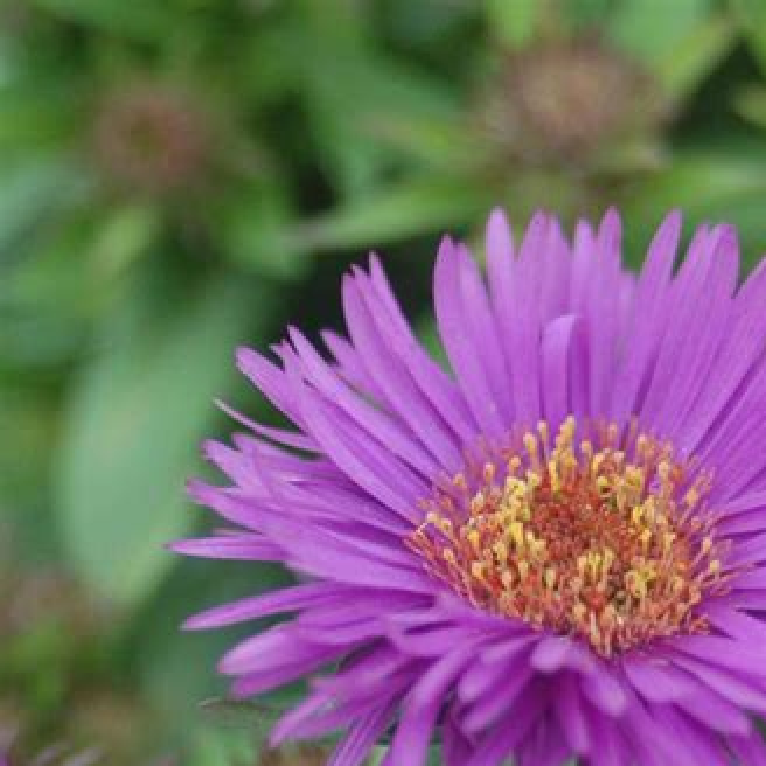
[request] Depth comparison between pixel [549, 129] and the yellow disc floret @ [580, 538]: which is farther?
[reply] pixel [549, 129]
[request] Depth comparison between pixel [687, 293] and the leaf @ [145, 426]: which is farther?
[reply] the leaf @ [145, 426]
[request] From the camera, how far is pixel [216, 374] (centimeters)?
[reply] 23 centimeters
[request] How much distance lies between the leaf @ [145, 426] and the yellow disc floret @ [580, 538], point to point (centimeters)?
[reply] 8 centimeters
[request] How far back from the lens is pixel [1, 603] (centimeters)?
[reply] 21 centimeters
